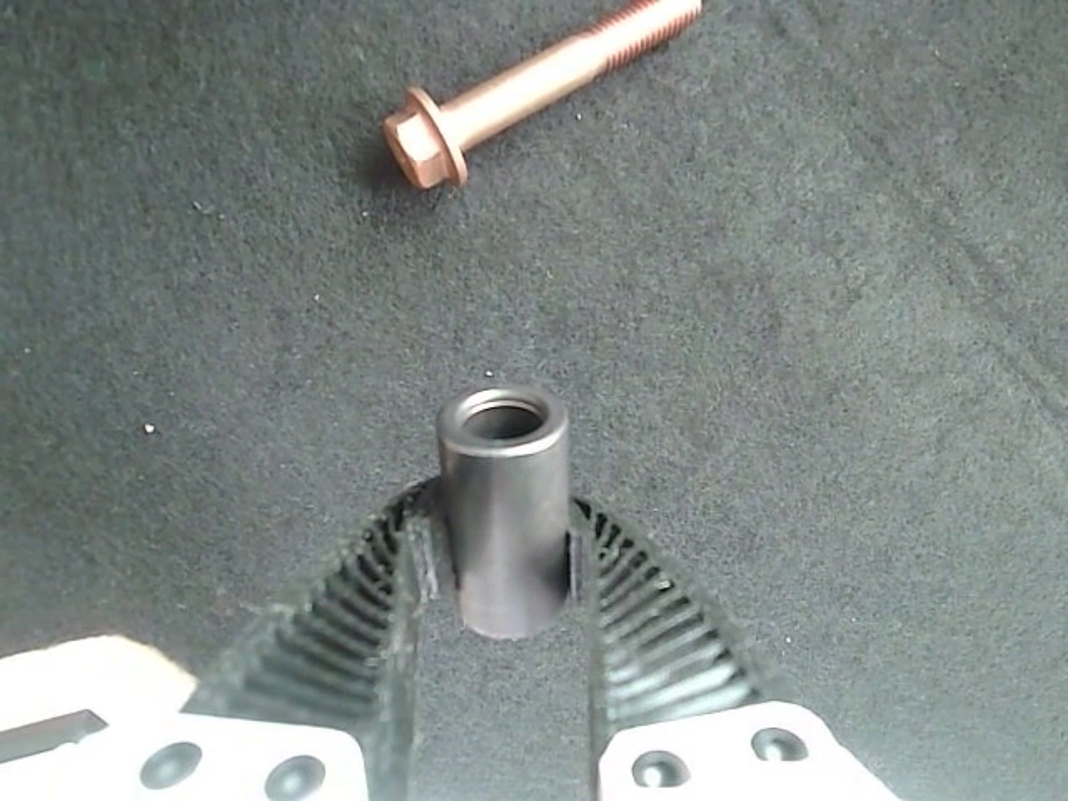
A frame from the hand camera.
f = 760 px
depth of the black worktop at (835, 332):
19.9cm
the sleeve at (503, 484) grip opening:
1.8cm
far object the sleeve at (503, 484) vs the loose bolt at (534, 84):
The loose bolt
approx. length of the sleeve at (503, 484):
4.0cm
